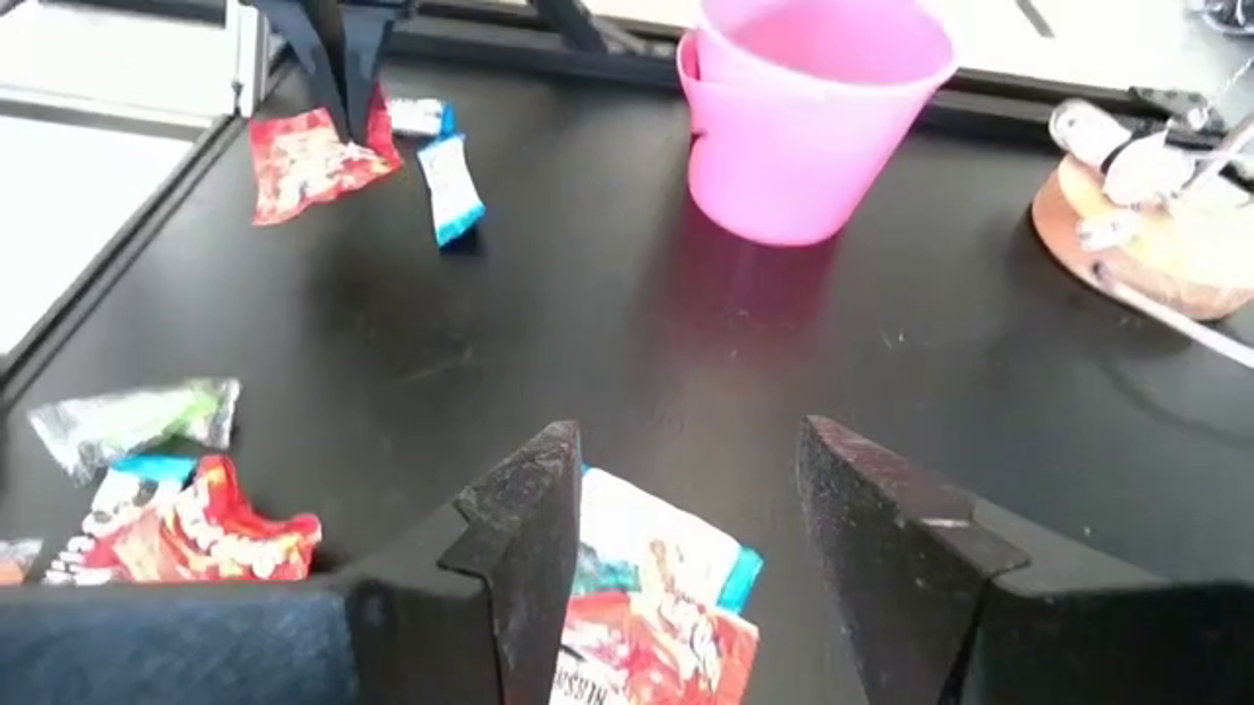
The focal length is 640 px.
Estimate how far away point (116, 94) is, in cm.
172.0
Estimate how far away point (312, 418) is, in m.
0.295
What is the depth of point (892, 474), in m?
0.082
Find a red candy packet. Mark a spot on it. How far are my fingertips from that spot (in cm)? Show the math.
Where the fingertips would meet: at (684, 457), depth ≈ 10.9 cm
Red candy packet: at (310, 167), depth ≈ 39.5 cm
Forward = object depth - fingertip depth = 39.5 - 10.9 = 28.6 cm
Right of the fingertips ≈ -20.5 cm
Down from the fingertips ≈ -13.2 cm
Total distance = √(forward² + right² + down²) = √(28.6² + (-20.5)² + (-13.2)²) = 37.6 cm
